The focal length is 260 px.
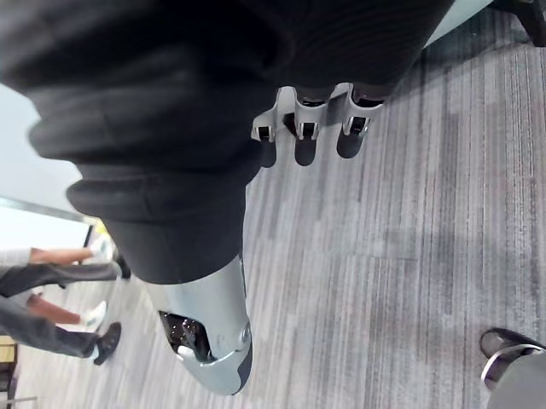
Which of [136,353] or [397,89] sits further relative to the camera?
[136,353]

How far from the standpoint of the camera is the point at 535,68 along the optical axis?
1.629 ft

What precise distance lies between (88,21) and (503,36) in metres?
0.831

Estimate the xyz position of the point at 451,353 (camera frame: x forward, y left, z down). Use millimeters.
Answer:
(484, -350, 265)

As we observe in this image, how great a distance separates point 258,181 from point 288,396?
2.278 feet

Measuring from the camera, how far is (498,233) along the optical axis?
18.91 inches

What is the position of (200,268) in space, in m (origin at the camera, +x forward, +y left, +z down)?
(0.062, 0.016, 0.013)

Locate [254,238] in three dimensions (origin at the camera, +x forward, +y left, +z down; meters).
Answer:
(0.926, 0.047, 0.086)

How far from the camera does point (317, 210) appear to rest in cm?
76.1

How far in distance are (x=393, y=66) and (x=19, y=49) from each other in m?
0.074

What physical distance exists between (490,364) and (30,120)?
1.546 m

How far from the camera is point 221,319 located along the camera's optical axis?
6.9 cm

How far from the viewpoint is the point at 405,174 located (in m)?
0.620

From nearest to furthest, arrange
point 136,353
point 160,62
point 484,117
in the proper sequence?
point 160,62, point 484,117, point 136,353

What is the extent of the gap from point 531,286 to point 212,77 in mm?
623

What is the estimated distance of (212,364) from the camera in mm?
71

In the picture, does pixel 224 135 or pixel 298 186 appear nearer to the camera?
pixel 224 135

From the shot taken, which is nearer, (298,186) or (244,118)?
(244,118)

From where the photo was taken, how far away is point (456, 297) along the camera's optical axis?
0.499 m

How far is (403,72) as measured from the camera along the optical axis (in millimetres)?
71

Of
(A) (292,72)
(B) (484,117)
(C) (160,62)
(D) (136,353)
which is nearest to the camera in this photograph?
(C) (160,62)

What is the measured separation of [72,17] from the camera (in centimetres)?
3.7

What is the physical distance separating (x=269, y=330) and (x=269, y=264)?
198 millimetres
